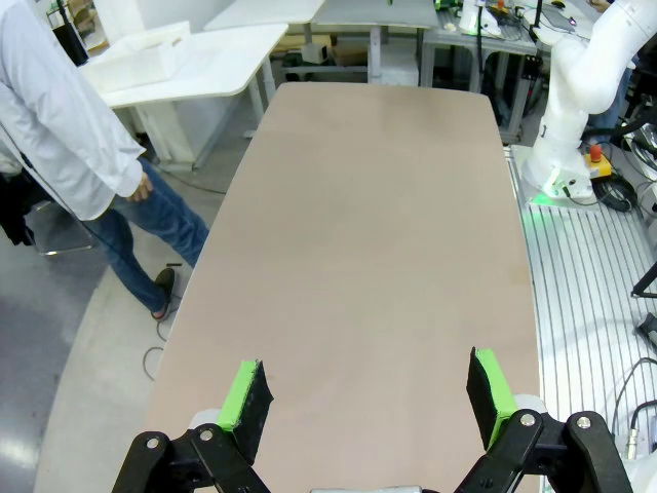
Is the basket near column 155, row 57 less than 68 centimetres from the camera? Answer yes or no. no
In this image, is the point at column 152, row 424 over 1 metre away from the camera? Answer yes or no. no
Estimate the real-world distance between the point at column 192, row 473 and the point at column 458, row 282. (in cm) They're about 57.0 centimetres apart.
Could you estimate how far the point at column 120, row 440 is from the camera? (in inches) Depth: 49.4 inches.
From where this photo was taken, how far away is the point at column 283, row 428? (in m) Around 0.481 metres.
